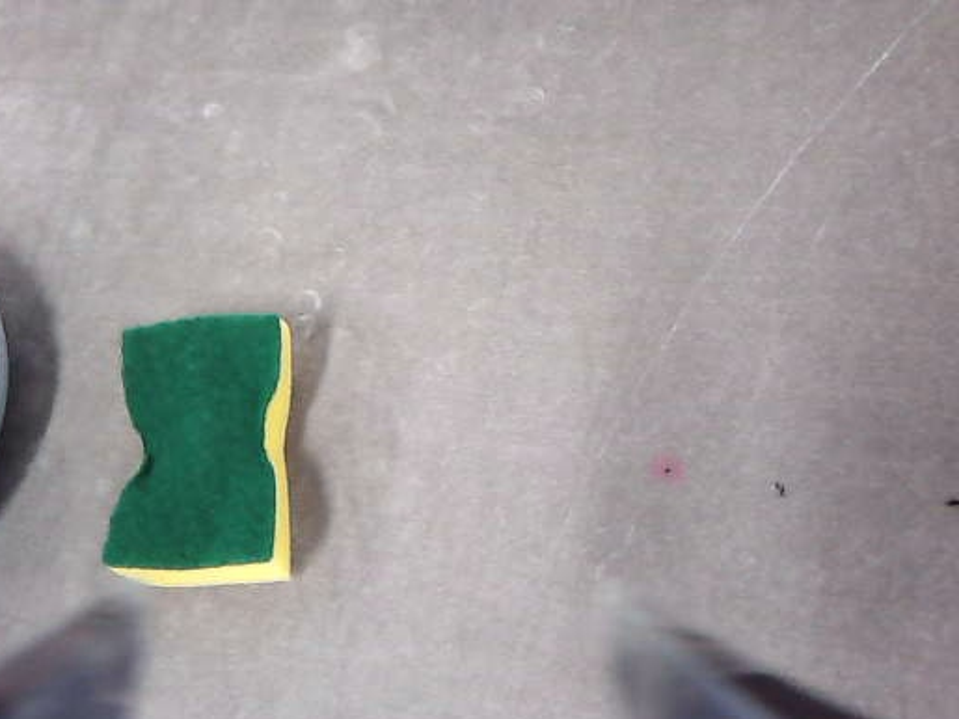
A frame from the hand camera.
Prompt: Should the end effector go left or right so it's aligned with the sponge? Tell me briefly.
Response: My answer: left.

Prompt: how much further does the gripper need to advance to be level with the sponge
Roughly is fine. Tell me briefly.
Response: Roughly 17 centimetres.

